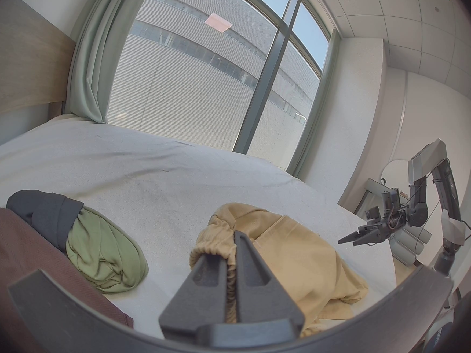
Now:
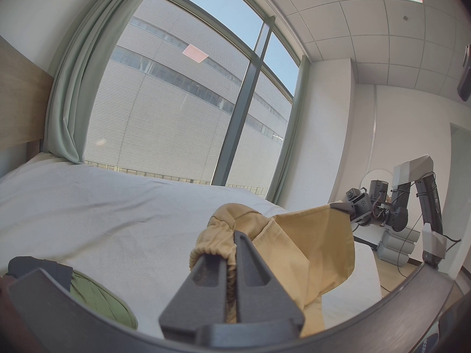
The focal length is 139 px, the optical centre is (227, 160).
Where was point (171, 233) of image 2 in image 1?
[194, 183]
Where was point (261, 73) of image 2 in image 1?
[289, 43]
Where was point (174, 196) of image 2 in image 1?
[196, 155]
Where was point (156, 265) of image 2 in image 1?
[178, 210]
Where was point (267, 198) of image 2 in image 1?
[287, 171]
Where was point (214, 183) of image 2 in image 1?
[235, 151]
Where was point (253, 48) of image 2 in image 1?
[281, 16]
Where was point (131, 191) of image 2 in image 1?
[154, 146]
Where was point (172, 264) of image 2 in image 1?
[194, 210]
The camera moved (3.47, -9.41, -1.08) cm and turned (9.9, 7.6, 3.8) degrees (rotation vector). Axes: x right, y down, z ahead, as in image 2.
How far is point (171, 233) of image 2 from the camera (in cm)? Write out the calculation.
Match in image 1: (194, 183)
Lens distortion: too large to triangulate
Estimated depth: about 45.3 cm
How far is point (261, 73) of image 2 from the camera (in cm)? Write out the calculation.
Match in image 1: (289, 43)
Lens distortion: too large to triangulate
Estimated depth: about 166.6 cm
